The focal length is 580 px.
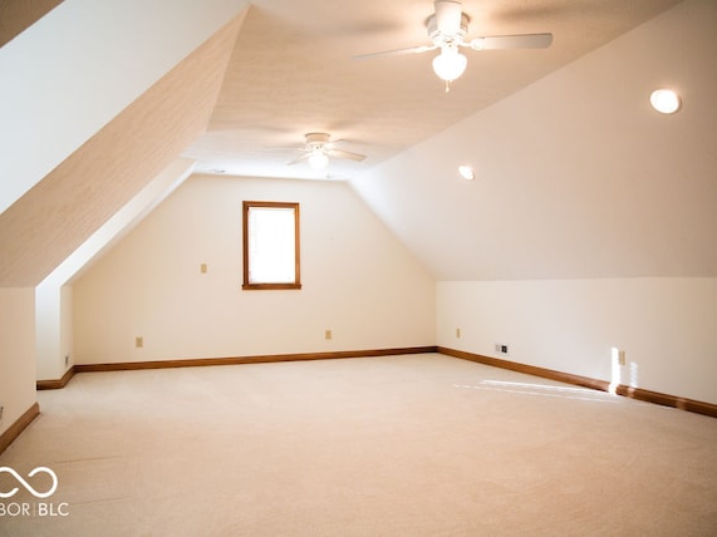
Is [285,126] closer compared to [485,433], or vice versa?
[485,433]

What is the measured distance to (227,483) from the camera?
2873mm

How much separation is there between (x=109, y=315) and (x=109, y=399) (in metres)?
1.94

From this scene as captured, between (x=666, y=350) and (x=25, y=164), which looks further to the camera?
(x=666, y=350)

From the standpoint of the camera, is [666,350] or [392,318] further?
[392,318]

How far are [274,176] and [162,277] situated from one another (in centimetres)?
185

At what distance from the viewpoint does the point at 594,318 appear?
5.23 m

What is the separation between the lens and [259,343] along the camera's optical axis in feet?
23.9

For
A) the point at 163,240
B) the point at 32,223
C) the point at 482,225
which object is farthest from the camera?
the point at 163,240

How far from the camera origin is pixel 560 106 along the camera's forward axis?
3.93m

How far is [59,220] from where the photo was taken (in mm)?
3151

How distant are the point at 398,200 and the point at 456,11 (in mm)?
4100

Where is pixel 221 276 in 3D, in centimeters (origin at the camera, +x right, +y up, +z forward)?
(-171, -10, 718)

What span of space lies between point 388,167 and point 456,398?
2769 millimetres

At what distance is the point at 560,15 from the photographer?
2990mm

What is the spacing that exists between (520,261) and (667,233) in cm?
186

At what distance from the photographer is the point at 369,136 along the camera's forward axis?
5.31 metres

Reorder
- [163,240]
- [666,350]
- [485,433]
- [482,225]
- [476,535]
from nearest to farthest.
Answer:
[476,535] → [485,433] → [666,350] → [482,225] → [163,240]

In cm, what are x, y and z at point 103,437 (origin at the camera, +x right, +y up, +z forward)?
(-167, -111, 377)

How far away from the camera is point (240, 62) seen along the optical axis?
3514 millimetres

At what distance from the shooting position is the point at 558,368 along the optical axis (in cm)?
568

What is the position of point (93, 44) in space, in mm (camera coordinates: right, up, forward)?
(-1079, 913, 2342)

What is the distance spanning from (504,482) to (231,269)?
16.6 feet
